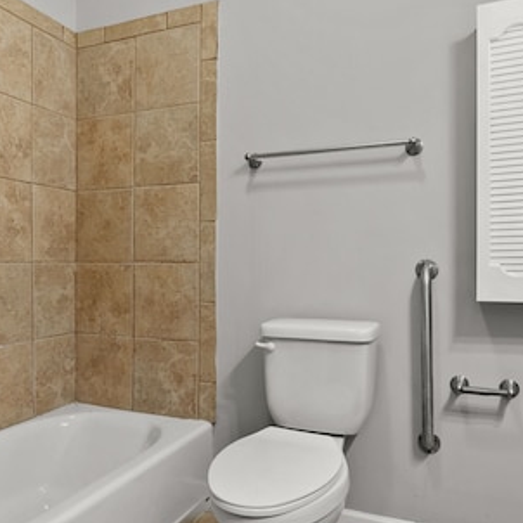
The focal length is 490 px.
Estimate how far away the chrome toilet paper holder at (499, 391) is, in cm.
163.1
